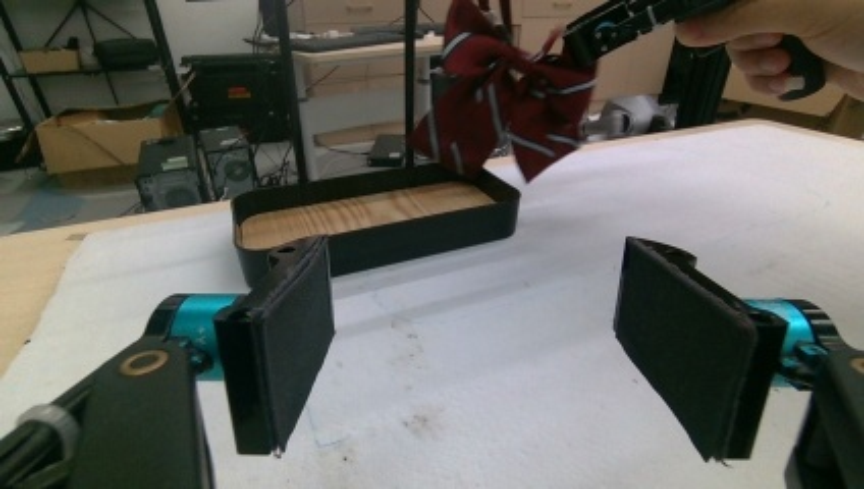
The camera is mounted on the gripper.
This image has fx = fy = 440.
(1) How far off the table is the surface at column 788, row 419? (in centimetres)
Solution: 0.0 cm
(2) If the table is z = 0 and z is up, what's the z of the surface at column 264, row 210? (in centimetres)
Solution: 1.6 cm
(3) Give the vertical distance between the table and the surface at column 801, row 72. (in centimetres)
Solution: 12.2 cm
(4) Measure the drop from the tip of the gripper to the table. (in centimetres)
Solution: 10.4 cm
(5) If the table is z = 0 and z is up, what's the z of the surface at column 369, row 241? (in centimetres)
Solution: 2.4 cm
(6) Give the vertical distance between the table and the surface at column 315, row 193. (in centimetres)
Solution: 2.0 cm
